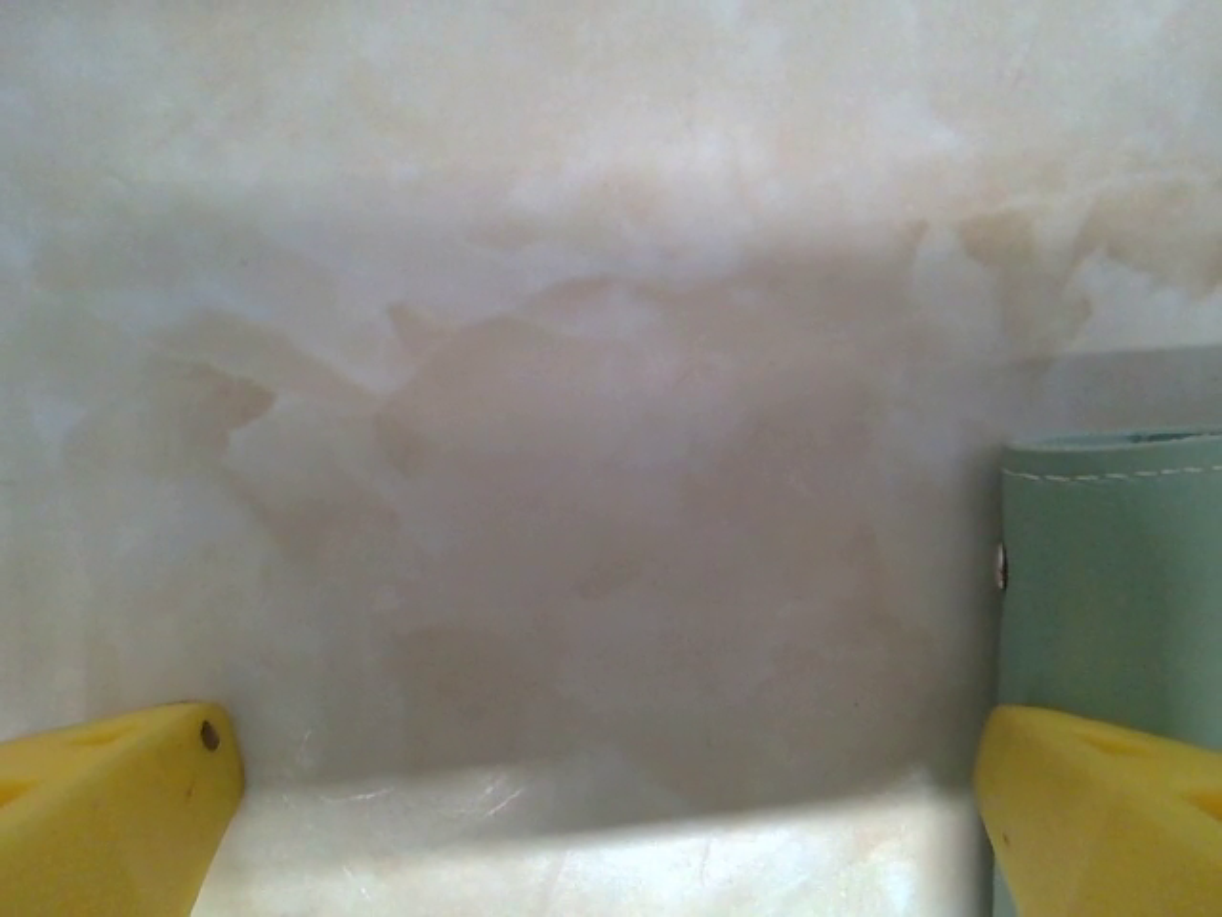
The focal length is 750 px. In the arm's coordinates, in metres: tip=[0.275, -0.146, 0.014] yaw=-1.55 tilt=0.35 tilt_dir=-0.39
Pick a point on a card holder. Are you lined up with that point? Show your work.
Card holder: pixel (1119, 572)
Spot straight below the gripper: (600, 723)
Error right in the image ≈ 0.057 m
Error up in the image ≈ 0.023 m
Image right, in the arm's axes = (cos(yaw), sin(yaw)) = (cos(-1.55), sin(-1.55)) = (0.021, -1.000)
Image up, in the arm's axes = (-sin(yaw), cos(yaw)) = (1.000, 0.021)
Move = error right × image right + error up × image up = 0.057 × (0.021, -1.000) + 0.023 × (1.000, 0.021) = (0.024, -0.057) m
Goal = tip + move = (0.275, -0.146) + (0.024, -0.057) = (0.299, -0.203) m
Length of the move = √(0.024² + (-0.057)²) = 0.062 m
Lined up (within 0.02 m)? 0.062 ≥ 0.02, so no
